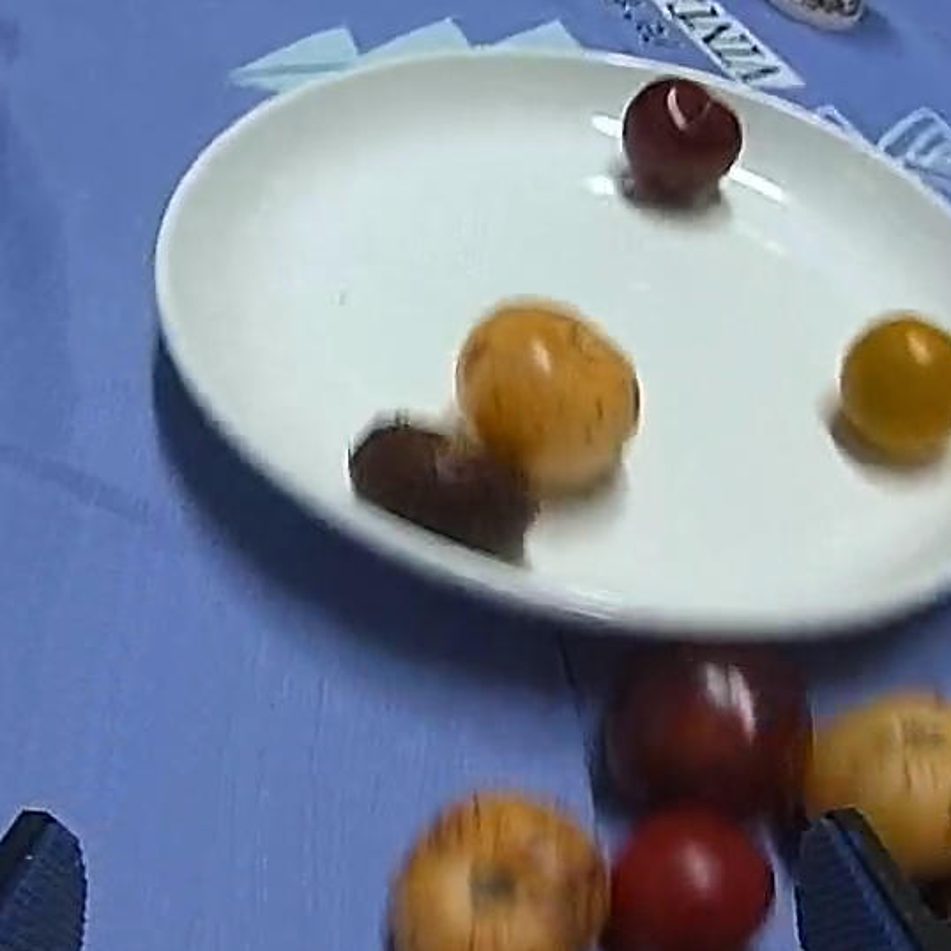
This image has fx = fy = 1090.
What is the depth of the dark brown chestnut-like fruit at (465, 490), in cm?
23.0
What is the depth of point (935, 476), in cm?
27.9
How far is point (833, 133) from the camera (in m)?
0.355
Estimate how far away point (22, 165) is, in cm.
37.1
